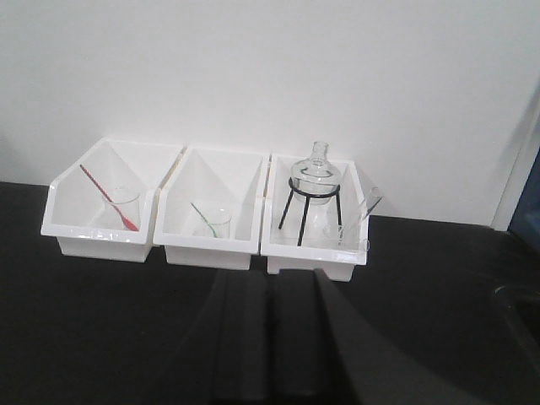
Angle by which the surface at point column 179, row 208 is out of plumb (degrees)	4
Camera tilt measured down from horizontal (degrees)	30
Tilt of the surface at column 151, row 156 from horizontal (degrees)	84
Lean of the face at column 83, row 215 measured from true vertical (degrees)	10
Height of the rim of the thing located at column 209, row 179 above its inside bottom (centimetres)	10.8
